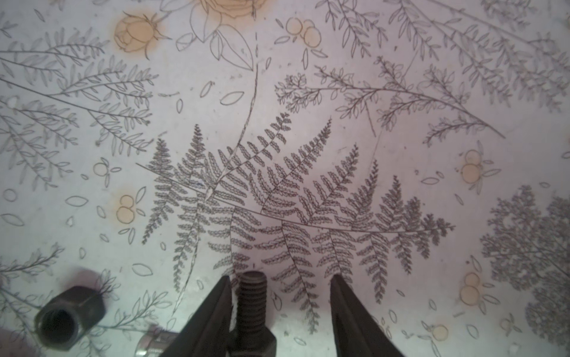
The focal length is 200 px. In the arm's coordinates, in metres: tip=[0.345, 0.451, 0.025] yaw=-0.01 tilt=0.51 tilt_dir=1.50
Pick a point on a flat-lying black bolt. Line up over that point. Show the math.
Flat-lying black bolt: at (254, 341)
Spot straight below the gripper: (282, 280)
Offset right in the picture: about -0.013 m
Offset up in the picture: about -0.018 m
Picture right, in the arm's axes = (cos(yaw), sin(yaw)) = (cos(-0.01), sin(-0.01)) = (1.000, -0.010)
Picture up, in the arm's axes = (-sin(yaw), cos(yaw)) = (0.010, 1.000)
Move = offset right * picture right + offset up * picture up = -0.013 * (1.000, -0.010) + (-0.018) * (0.010, 1.000) = (-0.013, -0.018) m
Goal = tip + move = (0.345, 0.451) + (-0.013, -0.018) = (0.332, 0.433) m
Distance to move = sqrt((-0.013)^2 + (-0.018)^2) = 0.022 m
Lined up before moving (within 0.02 m)? 0.022 >= 0.02, so no
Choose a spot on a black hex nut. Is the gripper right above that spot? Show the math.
Black hex nut: at (72, 313)
Spot straight below the gripper: (282, 280)
Offset right in the picture: about -0.095 m
Offset up in the picture: about -0.008 m
Picture right, in the arm's axes = (cos(yaw), sin(yaw)) = (cos(-0.01), sin(-0.01)) = (1.000, -0.010)
Picture up, in the arm's axes = (-sin(yaw), cos(yaw)) = (0.010, 1.000)
Move = offset right * picture right + offset up * picture up = -0.095 * (1.000, -0.010) + (-0.008) * (0.010, 1.000) = (-0.095, -0.007) m
Goal = tip + move = (0.345, 0.451) + (-0.095, -0.007) = (0.250, 0.444) m
Distance to move = sqrt((-0.095)^2 + (-0.007)^2) = 0.095 m
Lined up (within 0.02 m)? 0.095 >= 0.02, so no
